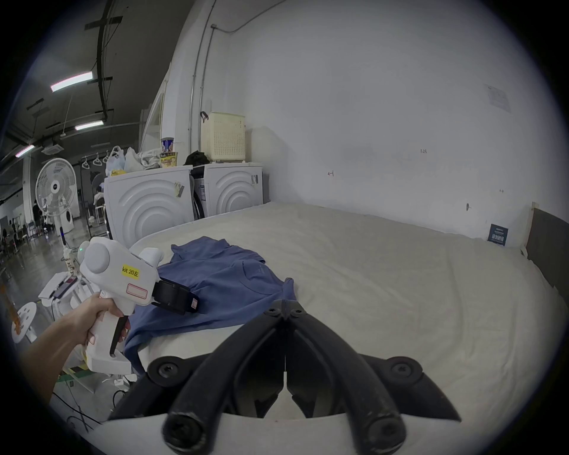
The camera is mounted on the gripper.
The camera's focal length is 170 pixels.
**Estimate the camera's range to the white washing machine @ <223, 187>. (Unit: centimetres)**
Approx. 113.4 cm

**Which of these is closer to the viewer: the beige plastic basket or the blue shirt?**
The blue shirt

